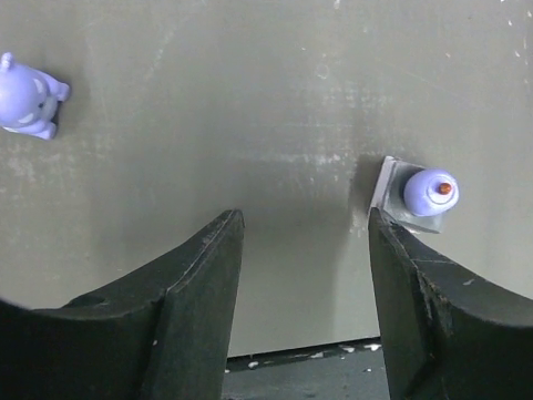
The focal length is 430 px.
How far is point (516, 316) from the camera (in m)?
0.061
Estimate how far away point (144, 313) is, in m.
0.065
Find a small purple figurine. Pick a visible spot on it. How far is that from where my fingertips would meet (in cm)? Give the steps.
Where the fingertips would meet: pixel (303, 219), depth ≈ 14.9 cm
Small purple figurine: pixel (18, 96), depth ≈ 11.5 cm
Forward = object depth - fingertip depth = 11.5 - 14.9 = -3.4 cm
Right of the fingertips ≈ -7.6 cm
Down from the fingertips ≈ -3.7 cm
Distance = sqrt(forward^2 + right^2 + down^2) = sqrt((-3.4)^2 + (-7.6)^2 + (-3.7)^2) = 9.1 cm
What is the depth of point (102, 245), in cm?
14.2
